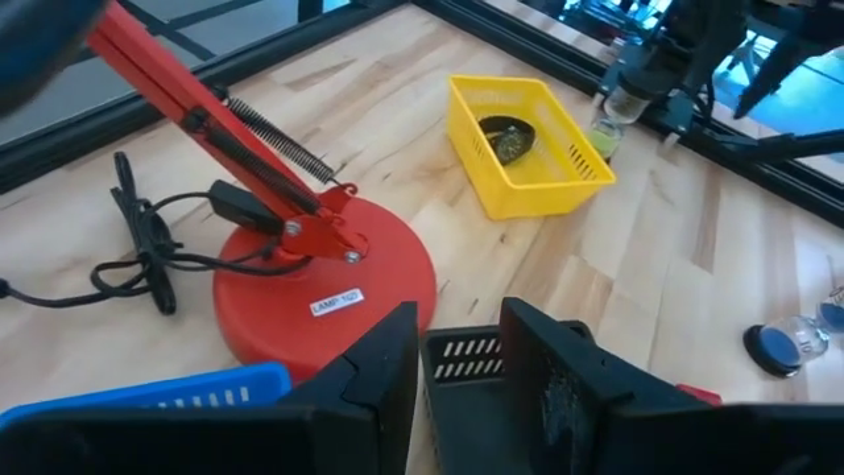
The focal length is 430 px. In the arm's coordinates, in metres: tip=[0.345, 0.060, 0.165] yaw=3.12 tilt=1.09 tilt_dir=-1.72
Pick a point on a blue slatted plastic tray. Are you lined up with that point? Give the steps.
Blue slatted plastic tray: pixel (253, 384)
Going straight down, the gripper lands: below the image
Offset right in the image ≈ -0.066 m
Offset up in the image ≈ 0.027 m
Image right, in the arm's axes = (cos(yaw), sin(yaw)) = (cos(3.12), sin(3.12)) = (-1.000, 0.022)
Image up, in the arm's axes = (-sin(yaw), cos(yaw)) = (-0.022, -1.000)
Move = offset right · image right + offset up · image up = -0.066 · (-1.000, 0.022) + 0.027 · (-0.022, -1.000) = (0.065, -0.028) m
Goal = tip + move = (0.345, 0.060) + (0.065, -0.028) = (0.410, 0.032) m
Distance to move = √(0.065² + (-0.028)²) = 0.071 m
Lined up (within 0.02 m)? 0.071 ≥ 0.02, so no
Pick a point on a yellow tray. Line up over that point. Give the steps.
Yellow tray: pixel (543, 185)
Going straight down, the gripper lands: below the image
Offset right in the image ≈ 0.118 m
Offset up in the image ≈ 0.209 m
Image right, in the arm's axes = (cos(yaw), sin(yaw)) = (cos(3.12), sin(3.12)) = (-1.000, 0.022)
Image up, in the arm's axes = (-sin(yaw), cos(yaw)) = (-0.022, -1.000)
Move = offset right · image right + offset up · image up = 0.118 · (-1.000, 0.022) + 0.209 · (-0.022, -1.000) = (-0.123, -0.206) m
Goal = tip + move = (0.345, 0.060) + (-0.123, -0.206) = (0.222, -0.146) m
Distance to move = √((-0.123)² + (-0.206)²) = 0.240 m
Lined up already (within 0.02 m)? 0.240 ≥ 0.02, so no
